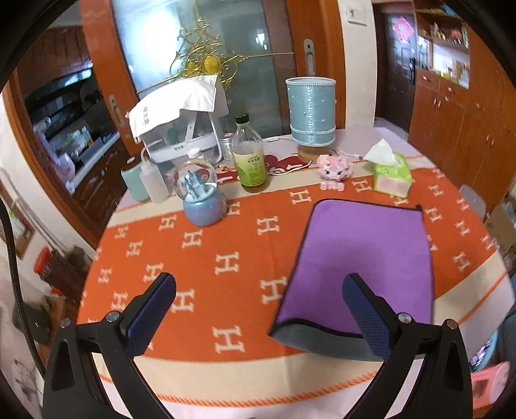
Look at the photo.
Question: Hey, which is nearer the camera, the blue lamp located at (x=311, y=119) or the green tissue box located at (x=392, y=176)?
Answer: The green tissue box is closer.

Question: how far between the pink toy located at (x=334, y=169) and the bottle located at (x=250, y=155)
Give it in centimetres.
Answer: Roughly 19.9 centimetres.

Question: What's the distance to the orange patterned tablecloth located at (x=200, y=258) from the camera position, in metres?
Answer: The depth is 0.396 metres.

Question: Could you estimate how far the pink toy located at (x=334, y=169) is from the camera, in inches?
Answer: I'd say 17.1 inches.

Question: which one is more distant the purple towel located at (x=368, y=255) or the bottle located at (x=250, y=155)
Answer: The bottle is further away.

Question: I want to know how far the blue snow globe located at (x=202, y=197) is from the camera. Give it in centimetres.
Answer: Close to 41.2 centimetres.

